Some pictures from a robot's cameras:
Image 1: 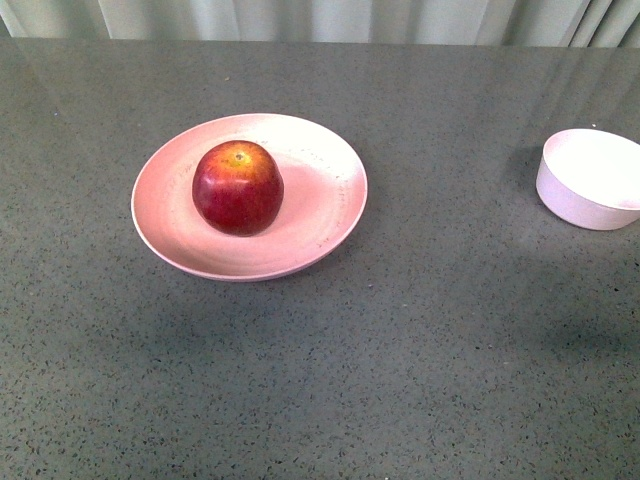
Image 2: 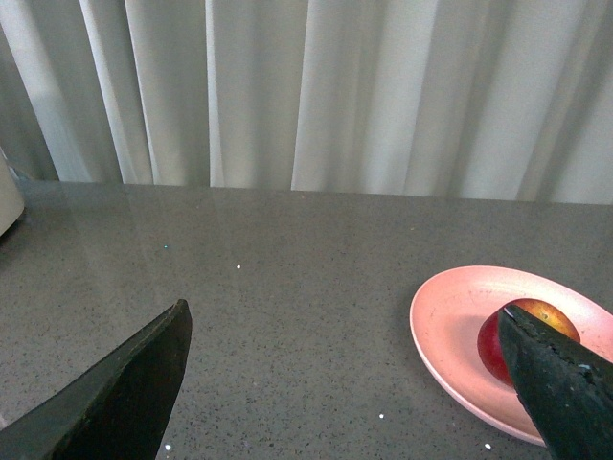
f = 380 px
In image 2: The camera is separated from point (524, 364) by 3.5 inches.
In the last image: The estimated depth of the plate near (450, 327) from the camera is 16.8 inches.
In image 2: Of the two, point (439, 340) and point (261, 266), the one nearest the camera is point (439, 340).
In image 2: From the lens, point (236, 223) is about 24.7 inches away.
